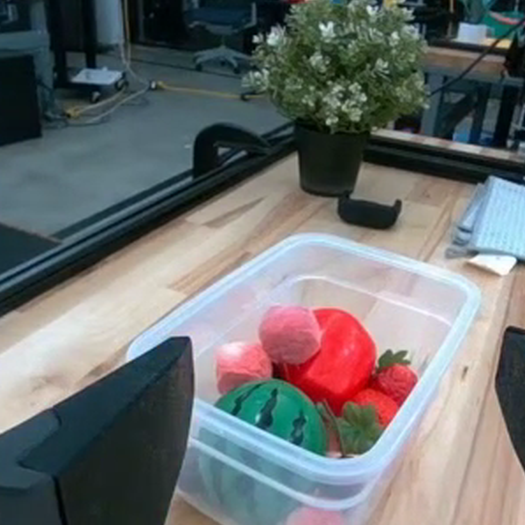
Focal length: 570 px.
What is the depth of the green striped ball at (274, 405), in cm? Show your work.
Physical size: about 4.6 cm
Endpoints: (237, 387), (327, 432)
Size in the image = sqrt((327 - 237)^2 + (432 - 387)^2) = 101 px
Depth = focal length * physical size / size in the image = 570 * 4.6 / 101 = 26.0 cm
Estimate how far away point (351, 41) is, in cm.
54.7
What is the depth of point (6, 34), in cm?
328.8
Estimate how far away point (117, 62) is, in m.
4.83
